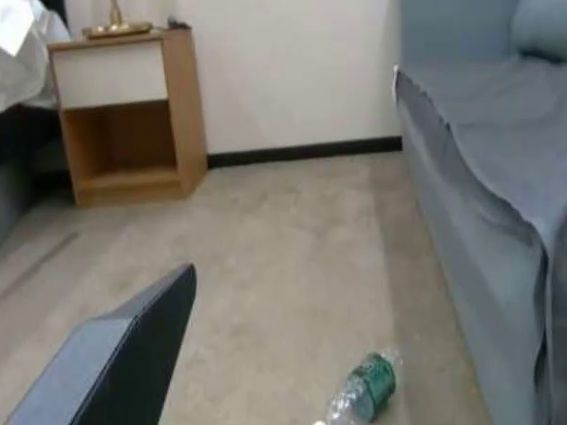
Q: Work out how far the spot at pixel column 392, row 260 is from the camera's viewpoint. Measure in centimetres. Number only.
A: 113.6
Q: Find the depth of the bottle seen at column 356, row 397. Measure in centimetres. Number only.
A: 68.8
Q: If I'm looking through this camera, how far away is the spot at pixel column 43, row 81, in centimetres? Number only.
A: 160.7
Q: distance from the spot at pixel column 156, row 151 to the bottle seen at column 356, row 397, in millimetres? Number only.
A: 1481
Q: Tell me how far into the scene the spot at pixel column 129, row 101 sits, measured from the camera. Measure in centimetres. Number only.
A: 166.3
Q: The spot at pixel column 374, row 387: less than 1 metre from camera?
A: yes
